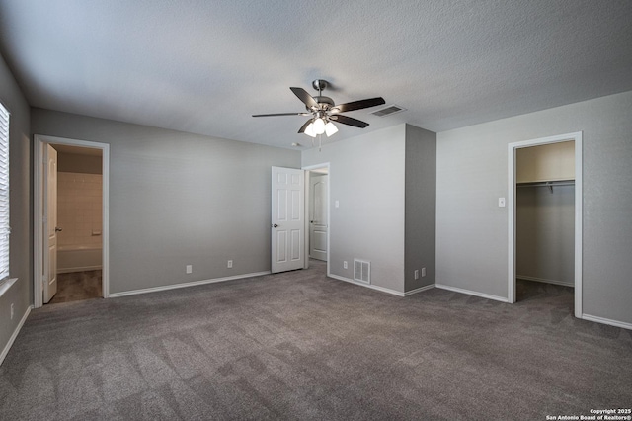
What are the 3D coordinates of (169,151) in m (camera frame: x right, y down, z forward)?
(-2.33, -0.93, 4.91)

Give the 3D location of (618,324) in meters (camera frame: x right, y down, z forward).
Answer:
(3.25, 1.23, 3.32)

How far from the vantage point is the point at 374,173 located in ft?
16.2

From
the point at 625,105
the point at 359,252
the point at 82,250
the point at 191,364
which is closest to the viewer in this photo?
the point at 191,364

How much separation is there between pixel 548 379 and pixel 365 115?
329 cm

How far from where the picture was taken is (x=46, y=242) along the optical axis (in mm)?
4008

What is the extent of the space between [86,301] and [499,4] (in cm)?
543

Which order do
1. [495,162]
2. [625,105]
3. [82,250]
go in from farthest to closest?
[82,250] > [495,162] > [625,105]

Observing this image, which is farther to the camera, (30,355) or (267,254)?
(267,254)

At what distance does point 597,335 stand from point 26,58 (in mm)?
5911

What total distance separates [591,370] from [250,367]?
2.67m

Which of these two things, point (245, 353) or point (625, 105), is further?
point (625, 105)

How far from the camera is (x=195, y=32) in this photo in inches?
88.7

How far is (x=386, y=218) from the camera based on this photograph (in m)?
4.74

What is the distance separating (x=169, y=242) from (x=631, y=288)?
590cm

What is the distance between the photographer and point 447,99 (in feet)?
11.6

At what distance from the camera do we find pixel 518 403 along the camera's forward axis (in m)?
2.00

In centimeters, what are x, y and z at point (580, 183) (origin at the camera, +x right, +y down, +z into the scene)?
(306, -31, 358)

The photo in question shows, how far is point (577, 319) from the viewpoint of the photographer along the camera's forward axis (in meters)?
3.53

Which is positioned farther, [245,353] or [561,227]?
[561,227]

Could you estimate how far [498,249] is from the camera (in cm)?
432

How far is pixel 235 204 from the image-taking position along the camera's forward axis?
562cm

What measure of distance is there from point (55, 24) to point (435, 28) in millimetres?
2683
